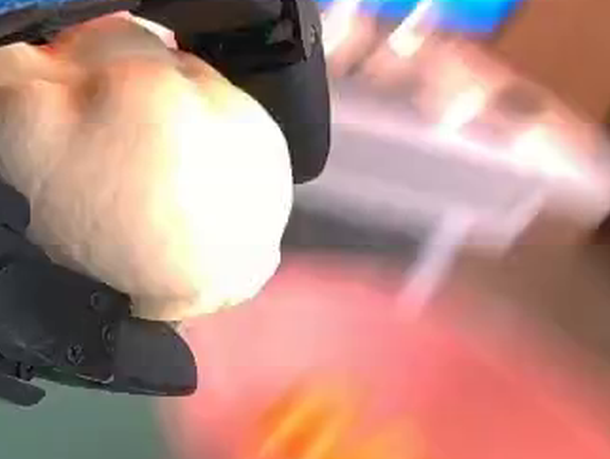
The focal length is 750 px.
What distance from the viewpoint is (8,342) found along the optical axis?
0.087 metres

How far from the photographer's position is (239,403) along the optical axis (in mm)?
340

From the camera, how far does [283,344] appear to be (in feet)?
1.186

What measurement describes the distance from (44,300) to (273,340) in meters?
0.271

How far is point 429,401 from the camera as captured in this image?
0.372 metres

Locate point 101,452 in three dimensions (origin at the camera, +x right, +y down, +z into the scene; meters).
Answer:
(-0.102, 0.112, 0.368)

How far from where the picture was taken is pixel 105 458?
36.7 centimetres

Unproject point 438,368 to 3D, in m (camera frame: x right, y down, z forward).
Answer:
(0.062, 0.066, 0.374)

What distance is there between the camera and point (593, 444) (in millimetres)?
323

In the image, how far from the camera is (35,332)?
9.0cm

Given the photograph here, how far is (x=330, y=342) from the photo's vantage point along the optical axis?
0.373 metres

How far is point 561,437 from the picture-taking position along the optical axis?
1.093ft

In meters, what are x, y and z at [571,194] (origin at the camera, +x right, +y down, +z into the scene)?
(0.369, -0.051, 1.112)
